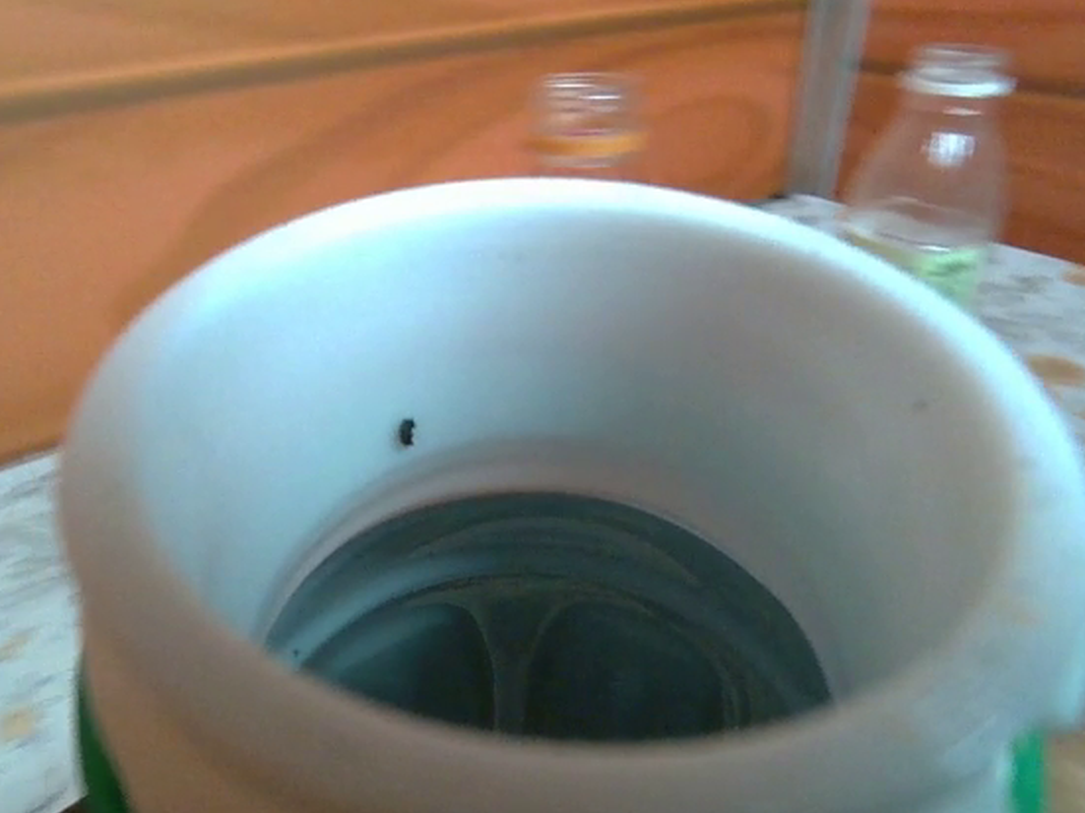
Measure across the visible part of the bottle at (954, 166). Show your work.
Physical size ≈ 6.1 cm
Edge pixels: (880, 137), (1003, 186)
Size in the image = sqrt((1003 - 880)^2 + (186 - 137)^2) = 132 px
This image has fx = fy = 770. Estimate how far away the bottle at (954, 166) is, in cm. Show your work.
Distance = focal length * physical size / size in the image = 770 * 6.1 / 132 = 35.6 cm
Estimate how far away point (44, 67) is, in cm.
40.7
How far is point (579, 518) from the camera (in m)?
0.123
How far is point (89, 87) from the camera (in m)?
0.423
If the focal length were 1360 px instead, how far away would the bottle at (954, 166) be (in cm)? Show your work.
Distance = focal length * physical size / size in the image = 1360 * 6.1 / 132 = 62.8 cm
